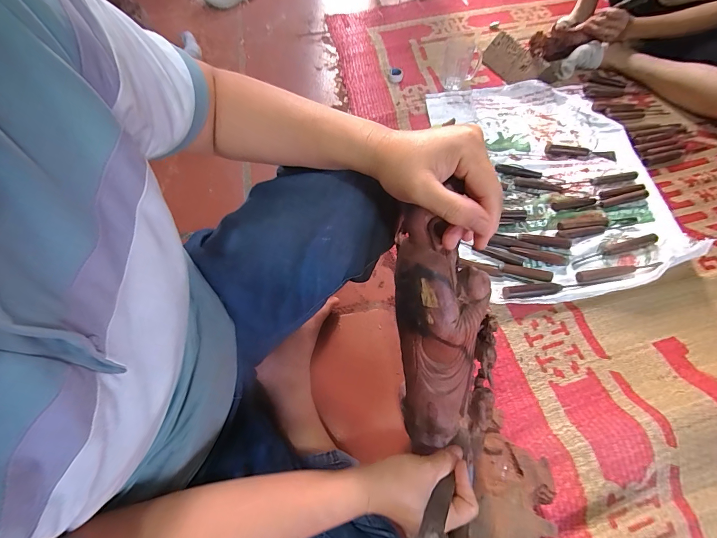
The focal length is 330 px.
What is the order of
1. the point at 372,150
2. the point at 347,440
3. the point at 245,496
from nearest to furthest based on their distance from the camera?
the point at 372,150 → the point at 245,496 → the point at 347,440

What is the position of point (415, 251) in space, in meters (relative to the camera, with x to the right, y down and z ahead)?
(0.051, -0.015, 0.299)

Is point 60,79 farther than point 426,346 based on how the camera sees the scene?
No

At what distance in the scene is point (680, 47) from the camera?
35.53 inches

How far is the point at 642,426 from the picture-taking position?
0.510 m

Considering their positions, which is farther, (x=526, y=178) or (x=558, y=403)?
(x=526, y=178)

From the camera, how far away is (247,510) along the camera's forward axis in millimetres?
296

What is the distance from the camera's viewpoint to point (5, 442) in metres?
0.159

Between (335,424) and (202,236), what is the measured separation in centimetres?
37.2

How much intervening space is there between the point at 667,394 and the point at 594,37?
94.5 centimetres

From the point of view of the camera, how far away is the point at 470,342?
316mm

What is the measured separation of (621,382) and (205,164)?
946 mm

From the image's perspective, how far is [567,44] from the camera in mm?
942

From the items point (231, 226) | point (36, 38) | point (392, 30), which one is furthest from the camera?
point (392, 30)

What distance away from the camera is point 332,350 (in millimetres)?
624

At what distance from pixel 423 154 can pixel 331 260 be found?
0.163 metres

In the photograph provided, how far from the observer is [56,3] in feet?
0.571

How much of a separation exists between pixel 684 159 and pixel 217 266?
1071mm

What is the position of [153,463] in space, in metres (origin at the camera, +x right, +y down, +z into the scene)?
(-0.191, 0.181, 0.306)

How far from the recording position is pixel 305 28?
1187 mm

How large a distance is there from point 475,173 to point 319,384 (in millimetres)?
476

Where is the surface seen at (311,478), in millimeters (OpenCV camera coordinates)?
(-47, 207, 326)

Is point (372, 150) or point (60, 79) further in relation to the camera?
point (372, 150)
